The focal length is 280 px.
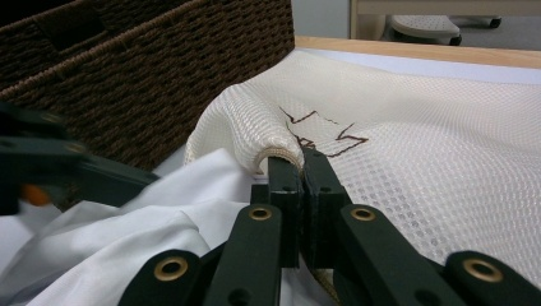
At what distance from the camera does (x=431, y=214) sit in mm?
178

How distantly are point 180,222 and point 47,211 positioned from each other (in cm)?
23.9

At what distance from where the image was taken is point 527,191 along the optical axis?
18.3 cm

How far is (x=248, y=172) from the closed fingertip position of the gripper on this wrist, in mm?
29

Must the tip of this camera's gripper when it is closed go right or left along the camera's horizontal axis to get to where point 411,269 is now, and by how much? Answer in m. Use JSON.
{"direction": "right", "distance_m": 0.018}

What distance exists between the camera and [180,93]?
279mm

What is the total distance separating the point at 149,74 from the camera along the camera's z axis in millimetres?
247

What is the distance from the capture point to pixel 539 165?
0.653 ft

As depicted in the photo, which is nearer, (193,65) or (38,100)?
(38,100)

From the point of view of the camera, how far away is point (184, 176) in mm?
136

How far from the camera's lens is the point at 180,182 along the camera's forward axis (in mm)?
134

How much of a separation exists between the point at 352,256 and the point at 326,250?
0.019m

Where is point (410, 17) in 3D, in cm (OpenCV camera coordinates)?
(81.4, -78.9, 159.9)

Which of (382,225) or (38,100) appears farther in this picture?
(38,100)

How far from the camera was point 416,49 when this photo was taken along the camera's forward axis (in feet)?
1.240

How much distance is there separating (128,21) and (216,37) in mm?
256

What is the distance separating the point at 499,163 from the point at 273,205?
20.5 centimetres

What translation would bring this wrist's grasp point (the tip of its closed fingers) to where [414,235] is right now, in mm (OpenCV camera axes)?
(81, 45, 59)

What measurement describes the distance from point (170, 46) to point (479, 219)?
0.277 meters

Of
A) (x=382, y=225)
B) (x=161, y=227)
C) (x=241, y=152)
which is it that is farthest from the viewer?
(x=241, y=152)

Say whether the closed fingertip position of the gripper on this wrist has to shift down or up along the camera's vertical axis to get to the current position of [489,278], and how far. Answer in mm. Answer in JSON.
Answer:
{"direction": "down", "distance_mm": 18}

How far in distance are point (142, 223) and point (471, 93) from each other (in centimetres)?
30.9

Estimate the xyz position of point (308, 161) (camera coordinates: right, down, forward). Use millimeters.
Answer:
(14, 3, 101)

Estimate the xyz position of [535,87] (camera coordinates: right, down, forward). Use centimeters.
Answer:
(24.8, -6.1, 25.8)

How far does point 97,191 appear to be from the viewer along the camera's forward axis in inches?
5.15

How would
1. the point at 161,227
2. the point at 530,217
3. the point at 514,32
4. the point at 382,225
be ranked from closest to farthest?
the point at 382,225 → the point at 161,227 → the point at 530,217 → the point at 514,32
